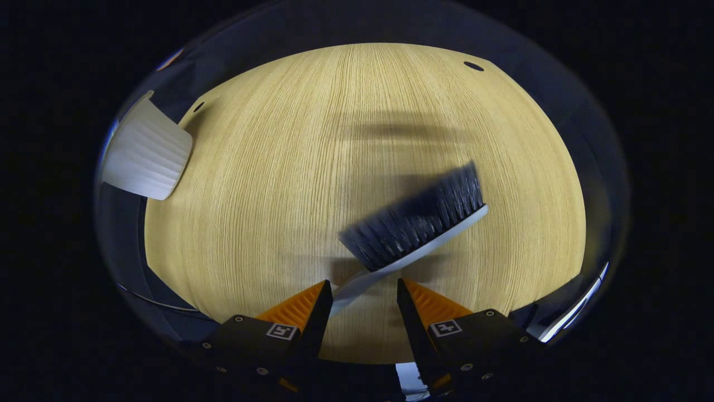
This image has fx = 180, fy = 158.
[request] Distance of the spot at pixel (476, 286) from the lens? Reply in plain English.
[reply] Somewhere near 15.8 cm.
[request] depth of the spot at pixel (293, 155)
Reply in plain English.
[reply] Looks like 20.8 cm.
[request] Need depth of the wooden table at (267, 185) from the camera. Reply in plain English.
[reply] It's about 20.1 cm away.
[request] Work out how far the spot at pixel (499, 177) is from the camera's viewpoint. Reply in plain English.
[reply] It's roughly 18.6 cm from the lens.
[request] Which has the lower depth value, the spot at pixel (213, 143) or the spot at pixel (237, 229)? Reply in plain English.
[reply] Closer: the spot at pixel (237, 229)
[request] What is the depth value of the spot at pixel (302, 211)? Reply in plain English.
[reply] Roughly 19.0 cm from the viewpoint.
